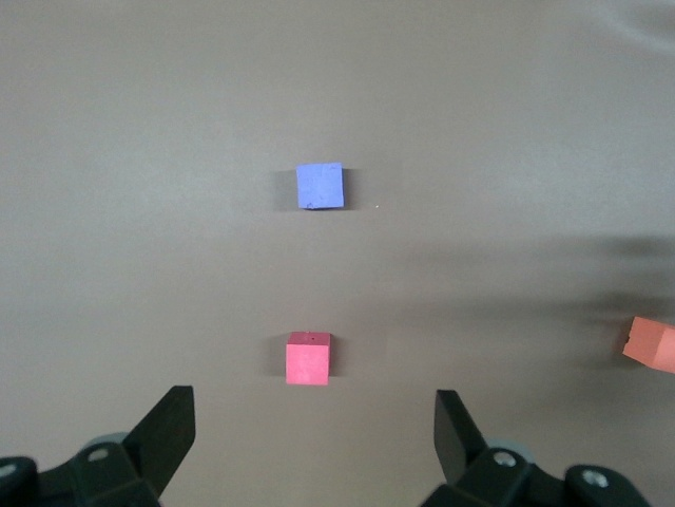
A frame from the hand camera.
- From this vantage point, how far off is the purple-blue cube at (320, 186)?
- 55.4 cm.
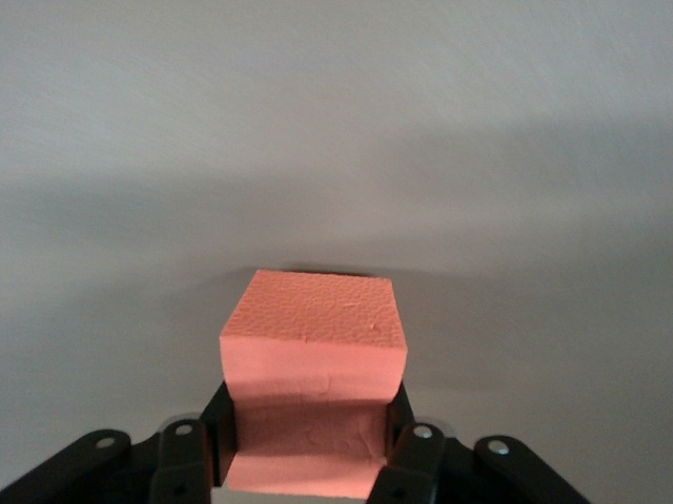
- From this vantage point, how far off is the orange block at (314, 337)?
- 13.2 cm.
